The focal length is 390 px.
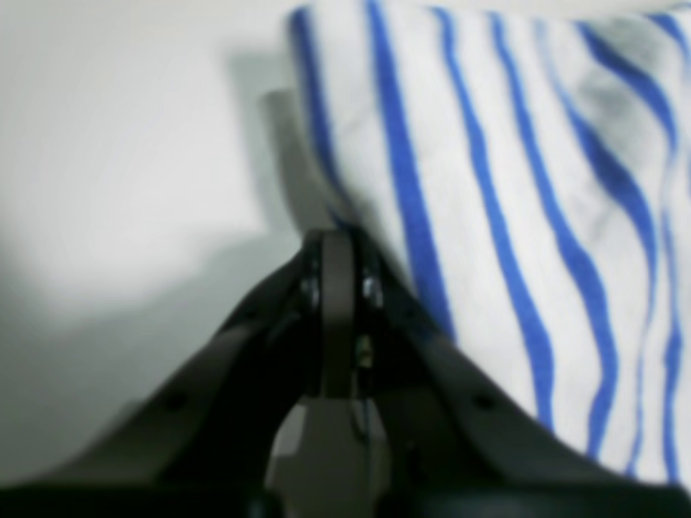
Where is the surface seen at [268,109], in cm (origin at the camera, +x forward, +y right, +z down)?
(11.6, -2.3, -4.4)

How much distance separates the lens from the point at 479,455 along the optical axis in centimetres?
5.4

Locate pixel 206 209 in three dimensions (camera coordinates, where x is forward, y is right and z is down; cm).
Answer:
(10.9, -3.9, -1.4)

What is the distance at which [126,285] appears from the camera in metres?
0.104

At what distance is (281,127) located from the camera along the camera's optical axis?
11.7 cm

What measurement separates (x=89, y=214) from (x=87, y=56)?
1.81 inches

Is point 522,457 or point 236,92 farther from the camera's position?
point 236,92

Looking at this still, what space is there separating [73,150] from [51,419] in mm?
73

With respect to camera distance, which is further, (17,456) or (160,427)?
(17,456)

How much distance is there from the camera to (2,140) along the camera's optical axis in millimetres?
103

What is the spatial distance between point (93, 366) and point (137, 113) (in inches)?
2.79

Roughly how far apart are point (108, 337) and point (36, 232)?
3.4 cm

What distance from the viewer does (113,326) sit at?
0.103 metres

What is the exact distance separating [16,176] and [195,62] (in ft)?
0.193

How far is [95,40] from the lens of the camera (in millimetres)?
110

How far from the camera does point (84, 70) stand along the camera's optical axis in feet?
0.354

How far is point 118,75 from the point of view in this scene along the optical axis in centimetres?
10.9

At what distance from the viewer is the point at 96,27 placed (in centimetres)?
11.1

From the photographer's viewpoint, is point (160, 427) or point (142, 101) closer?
point (160, 427)

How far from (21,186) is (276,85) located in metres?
0.076

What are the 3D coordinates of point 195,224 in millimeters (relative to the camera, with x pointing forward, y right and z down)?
(108, -42, -10)
